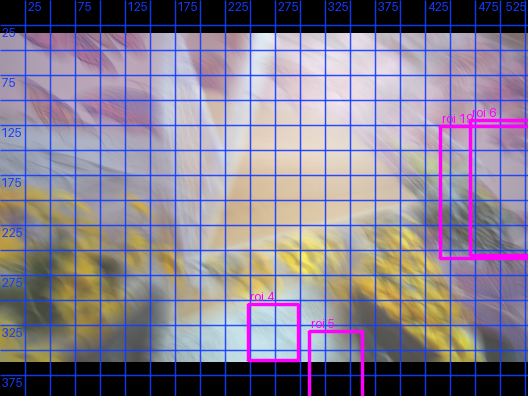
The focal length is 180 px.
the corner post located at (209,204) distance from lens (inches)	2.5
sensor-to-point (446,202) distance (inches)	13.5
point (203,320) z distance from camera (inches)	11.6
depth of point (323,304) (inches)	15.3
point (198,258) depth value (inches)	4.2
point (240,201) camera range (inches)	5.5
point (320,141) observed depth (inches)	9.9
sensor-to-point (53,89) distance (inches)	14.7
